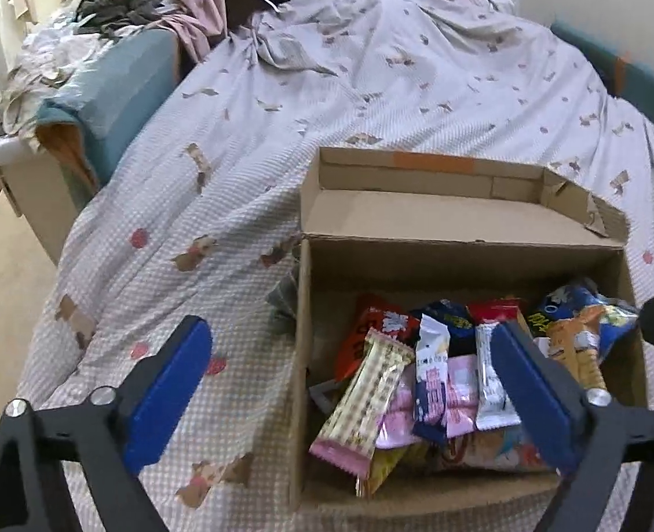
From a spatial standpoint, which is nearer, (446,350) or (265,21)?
(446,350)

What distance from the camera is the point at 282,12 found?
949mm

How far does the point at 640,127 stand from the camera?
0.528m

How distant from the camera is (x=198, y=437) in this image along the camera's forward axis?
274 mm

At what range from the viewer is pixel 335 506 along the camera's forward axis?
0.181 m

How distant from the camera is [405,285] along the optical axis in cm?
31.2

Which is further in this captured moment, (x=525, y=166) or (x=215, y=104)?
(x=215, y=104)

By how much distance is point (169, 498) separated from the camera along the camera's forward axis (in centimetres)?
23.0

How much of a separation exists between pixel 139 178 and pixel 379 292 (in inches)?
12.59

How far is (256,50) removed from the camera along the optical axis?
0.837m

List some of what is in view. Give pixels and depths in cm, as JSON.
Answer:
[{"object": "open cardboard box", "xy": [458, 267], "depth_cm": 27.3}, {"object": "beige checked bar", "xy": [365, 401], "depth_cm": 20.9}]

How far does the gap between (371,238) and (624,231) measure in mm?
239

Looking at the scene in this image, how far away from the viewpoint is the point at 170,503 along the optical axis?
226 millimetres

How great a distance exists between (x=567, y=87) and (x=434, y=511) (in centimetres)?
99.5

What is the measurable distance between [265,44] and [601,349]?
3.288 feet

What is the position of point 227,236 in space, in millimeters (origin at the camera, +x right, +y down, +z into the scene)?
(-112, -31, 391)

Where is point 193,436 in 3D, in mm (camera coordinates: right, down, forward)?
(-118, 152, 273)

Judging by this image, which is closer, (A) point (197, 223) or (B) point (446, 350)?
(B) point (446, 350)
